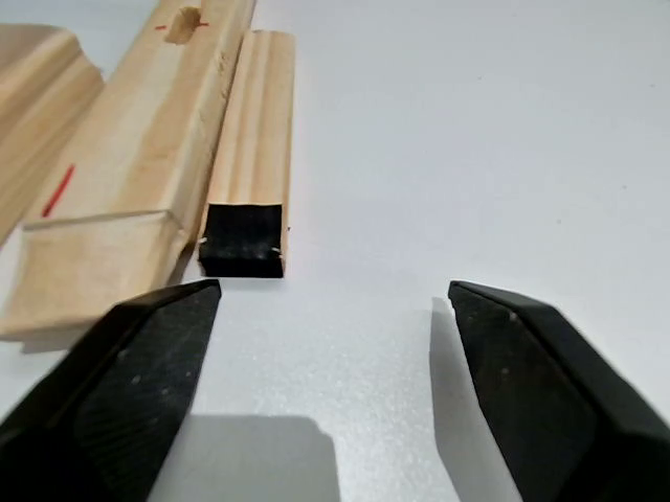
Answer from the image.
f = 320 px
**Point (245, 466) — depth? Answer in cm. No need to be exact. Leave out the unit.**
8

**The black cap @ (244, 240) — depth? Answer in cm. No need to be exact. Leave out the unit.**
10

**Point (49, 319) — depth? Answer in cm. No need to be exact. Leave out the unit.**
8

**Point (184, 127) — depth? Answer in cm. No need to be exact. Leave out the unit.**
11

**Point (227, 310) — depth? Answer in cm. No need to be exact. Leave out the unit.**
10

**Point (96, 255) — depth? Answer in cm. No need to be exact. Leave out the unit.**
9

